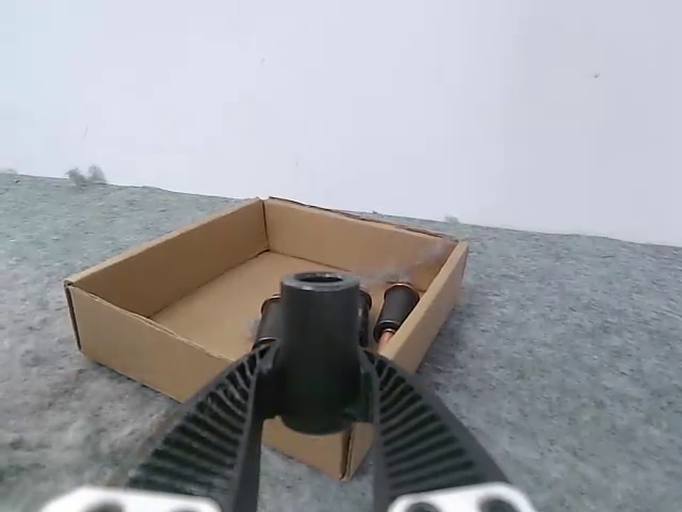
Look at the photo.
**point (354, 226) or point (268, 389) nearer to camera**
Point (268, 389)

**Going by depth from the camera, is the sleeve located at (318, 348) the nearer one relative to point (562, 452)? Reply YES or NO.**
YES

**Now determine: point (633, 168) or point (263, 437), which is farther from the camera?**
Point (633, 168)

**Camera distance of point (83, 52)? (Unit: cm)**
Roughly 44.0 cm

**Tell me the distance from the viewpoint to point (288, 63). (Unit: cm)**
Roughly 39.9 cm

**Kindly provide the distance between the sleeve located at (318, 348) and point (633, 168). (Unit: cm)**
Roughly 35.4 cm

